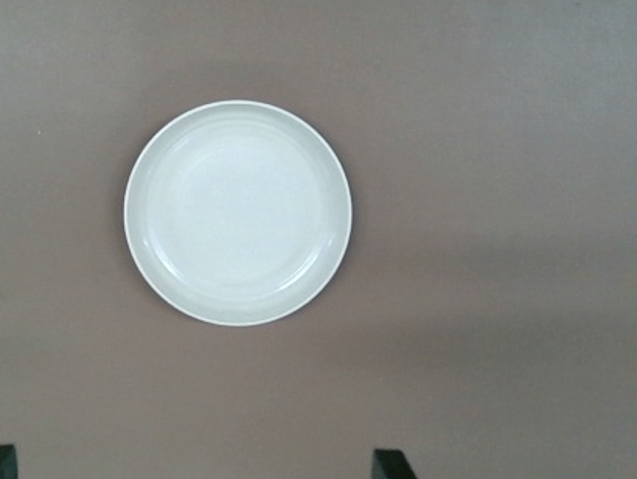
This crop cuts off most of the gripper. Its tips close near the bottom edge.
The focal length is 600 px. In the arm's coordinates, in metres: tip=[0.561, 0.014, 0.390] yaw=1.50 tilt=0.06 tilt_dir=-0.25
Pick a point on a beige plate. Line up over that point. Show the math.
Beige plate: at (236, 212)
Going straight down, the gripper lands at: (228, 235)
Offset right in the image ≈ 0.008 m
Offset up in the image ≈ 0.021 m
Image right, in the arm's axes = (cos(yaw), sin(yaw)) = (cos(1.50), sin(1.50)) = (0.071, 0.997)
Image up, in the arm's axes = (-sin(yaw), cos(yaw)) = (-0.997, 0.071)
Move = offset right × image right + offset up × image up = 0.008 × (0.071, 0.997) + 0.021 × (-0.997, 0.071) = (-0.020, 0.009) m
Target = tip + move = (0.561, 0.014) + (-0.020, 0.009) = (0.541, 0.023) m
Distance to move = √((-0.020)² + 0.009²) = 0.022 m
Lined up before the move (within 0.02 m)? 0.022 ≥ 0.02, so no
